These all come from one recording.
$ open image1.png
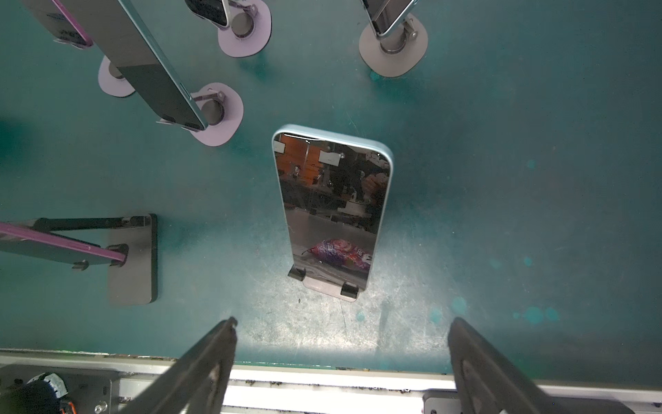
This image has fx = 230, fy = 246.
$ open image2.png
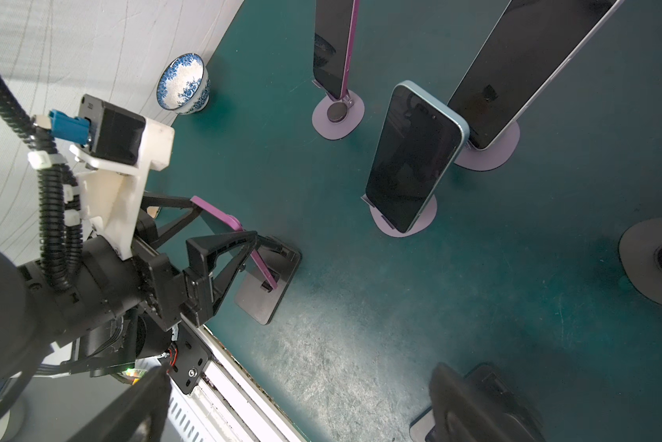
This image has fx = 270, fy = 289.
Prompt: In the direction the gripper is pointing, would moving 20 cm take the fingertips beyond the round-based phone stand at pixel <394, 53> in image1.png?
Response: No.

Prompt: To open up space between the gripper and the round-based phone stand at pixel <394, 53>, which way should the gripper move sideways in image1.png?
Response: left

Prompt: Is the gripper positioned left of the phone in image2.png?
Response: Yes.

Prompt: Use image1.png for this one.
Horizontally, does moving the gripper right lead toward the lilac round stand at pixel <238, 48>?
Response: No.

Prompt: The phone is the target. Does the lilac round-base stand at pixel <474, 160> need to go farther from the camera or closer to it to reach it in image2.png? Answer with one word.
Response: closer

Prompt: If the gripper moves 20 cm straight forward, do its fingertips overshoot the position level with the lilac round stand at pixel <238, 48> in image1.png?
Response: No.

